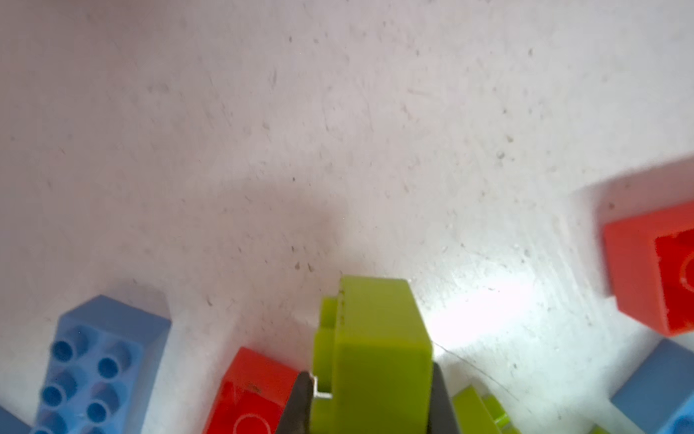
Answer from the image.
point <61, 379> range from camera: 4 inches
depth to point <254, 211>: 5 inches
point <126, 289> depth from viewpoint: 5 inches
straight-line distance point <254, 211> to point <61, 379>: 3 inches
